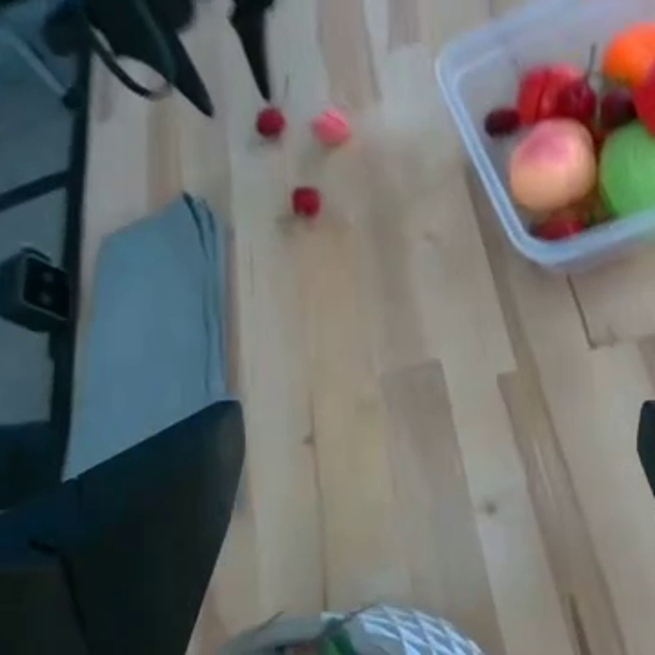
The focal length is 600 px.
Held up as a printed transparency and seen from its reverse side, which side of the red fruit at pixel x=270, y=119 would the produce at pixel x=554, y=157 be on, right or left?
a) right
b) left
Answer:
b) left
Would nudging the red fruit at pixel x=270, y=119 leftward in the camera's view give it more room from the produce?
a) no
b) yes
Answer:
b) yes
